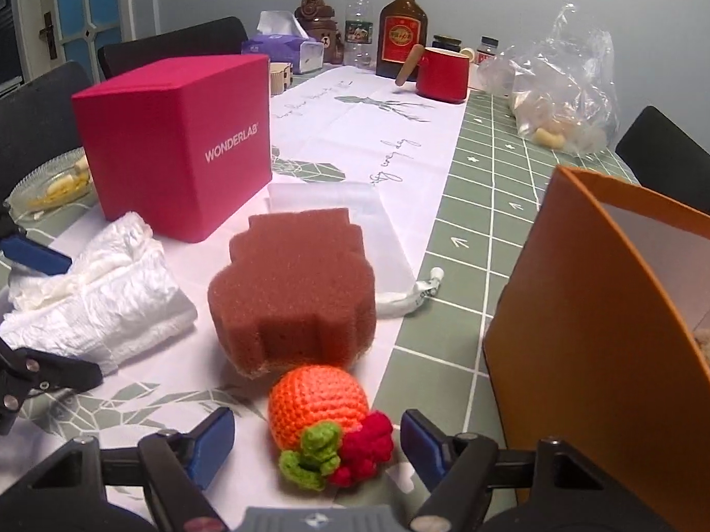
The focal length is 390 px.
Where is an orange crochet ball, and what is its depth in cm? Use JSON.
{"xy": [311, 394], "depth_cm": 14.7}
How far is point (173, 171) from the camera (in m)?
0.230
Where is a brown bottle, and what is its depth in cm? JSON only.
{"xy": [403, 22], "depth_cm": 57.6}
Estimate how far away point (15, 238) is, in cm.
18.1
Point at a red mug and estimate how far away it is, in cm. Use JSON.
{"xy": [443, 70], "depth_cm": 52.5}
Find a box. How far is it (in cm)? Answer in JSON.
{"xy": [174, 133], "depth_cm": 20.9}
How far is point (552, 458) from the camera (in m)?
0.072
